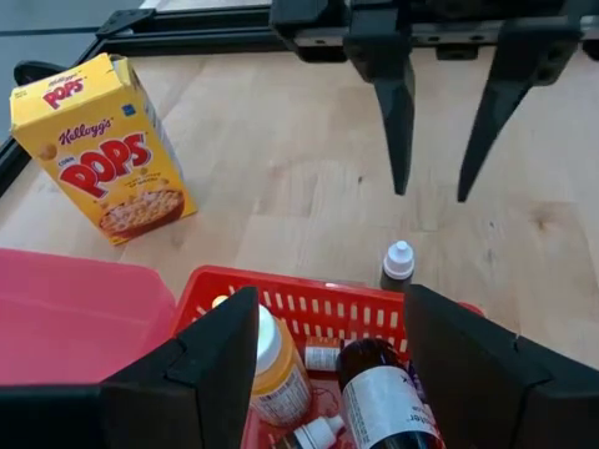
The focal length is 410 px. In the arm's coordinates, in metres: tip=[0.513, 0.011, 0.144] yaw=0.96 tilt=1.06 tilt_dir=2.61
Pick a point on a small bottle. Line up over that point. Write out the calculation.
Small bottle: pixel (386, 413)
Going straight down, the gripper lands at: (343, 408)
Gap right in the image ≈ 0.018 m
Gap up in the image ≈ -0.007 m
Image right, in the arm's axes = (cos(yaw), sin(yaw)) = (cos(0.96), sin(0.96)) = (0.574, 0.819)
Image up, in the arm's axes = (-sin(yaw), cos(yaw)) = (-0.819, 0.574)
Move = gap right * image right + gap up * image up = 0.018 * (0.574, 0.819) + (-0.007) * (-0.819, 0.574) = (0.016, 0.011) m
New position = tip + move = (0.513, 0.011) + (0.016, 0.011) = (0.529, 0.022) m
Distance to move = sqrt(0.016^2 + 0.011^2) = 0.019 m
Lined up already (within 0.02 m)? 0.019 < 0.02, so yes
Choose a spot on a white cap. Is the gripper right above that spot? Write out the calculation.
White cap: pixel (397, 262)
Going straight down, the gripper lands at: (343, 408)
Gap right in the image ≈ 0.036 m
Gap up in the image ≈ 0.075 m
Image right, in the arm's axes = (cos(yaw), sin(yaw)) = (cos(0.96), sin(0.96)) = (0.574, 0.819)
Image up, in the arm's axes = (-sin(yaw), cos(yaw)) = (-0.819, 0.574)
Move = gap right * image right + gap up * image up = 0.036 * (0.574, 0.819) + 0.075 * (-0.819, 0.574) = (-0.041, 0.073) m
New position = tip + move = (0.513, 0.011) + (-0.041, 0.073) = (0.472, 0.084) m
Distance to move = sqrt((-0.041)^2 + 0.073^2) = 0.084 m
Lined up (within 0.02 m)? 0.084 >= 0.02, so no
